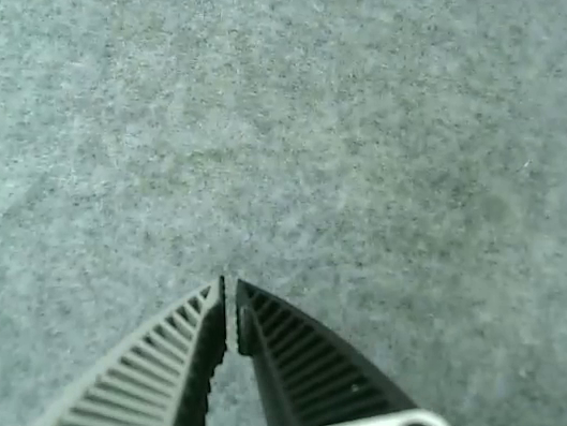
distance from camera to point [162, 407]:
0.080 meters
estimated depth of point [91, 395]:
0.083 meters
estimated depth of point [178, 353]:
0.092 meters
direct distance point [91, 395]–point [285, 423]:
0.033 meters
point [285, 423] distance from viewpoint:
0.079 meters
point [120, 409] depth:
0.080 meters
